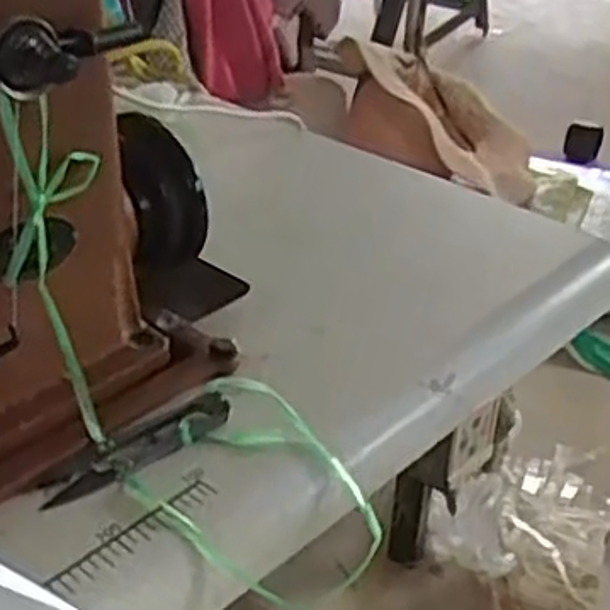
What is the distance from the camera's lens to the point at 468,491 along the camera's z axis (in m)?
1.433

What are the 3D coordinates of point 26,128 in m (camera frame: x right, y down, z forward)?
(-0.119, -0.076, 0.413)

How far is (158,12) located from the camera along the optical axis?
116.1 centimetres

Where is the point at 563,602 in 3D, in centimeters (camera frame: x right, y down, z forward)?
(32.2, 37.2, 124.5)

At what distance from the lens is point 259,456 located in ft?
1.538

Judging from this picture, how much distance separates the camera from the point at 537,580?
127.8cm

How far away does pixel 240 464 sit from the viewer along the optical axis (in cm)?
46.4

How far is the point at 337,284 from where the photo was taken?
2.413ft

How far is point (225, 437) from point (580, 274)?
10.70 inches

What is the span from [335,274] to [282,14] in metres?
0.699

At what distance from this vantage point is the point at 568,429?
1.675 meters

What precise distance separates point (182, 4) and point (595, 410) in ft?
3.183

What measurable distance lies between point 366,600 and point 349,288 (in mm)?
701

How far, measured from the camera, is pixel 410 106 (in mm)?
1218

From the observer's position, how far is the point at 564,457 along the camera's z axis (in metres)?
1.528

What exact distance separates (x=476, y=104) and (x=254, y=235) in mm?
774

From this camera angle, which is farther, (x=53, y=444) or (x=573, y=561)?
(x=573, y=561)

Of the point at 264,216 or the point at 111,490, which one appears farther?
the point at 264,216

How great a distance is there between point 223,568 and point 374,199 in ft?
1.198

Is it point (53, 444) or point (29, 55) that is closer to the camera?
point (29, 55)

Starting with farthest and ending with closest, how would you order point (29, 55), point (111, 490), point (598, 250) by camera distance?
point (598, 250), point (111, 490), point (29, 55)

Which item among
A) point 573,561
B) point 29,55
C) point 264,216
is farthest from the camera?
point 573,561

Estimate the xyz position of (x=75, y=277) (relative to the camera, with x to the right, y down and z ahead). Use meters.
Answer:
(-0.113, -0.013, 0.478)
